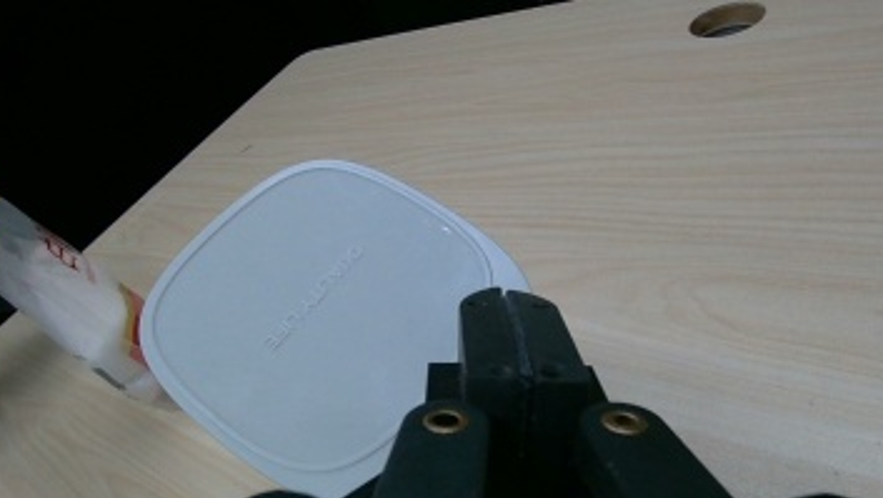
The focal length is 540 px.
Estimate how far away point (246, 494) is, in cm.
26.4
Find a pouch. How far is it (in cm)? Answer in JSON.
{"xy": [38, 281], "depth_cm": 25.4}
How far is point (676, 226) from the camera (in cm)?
27.5
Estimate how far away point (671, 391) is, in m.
0.218
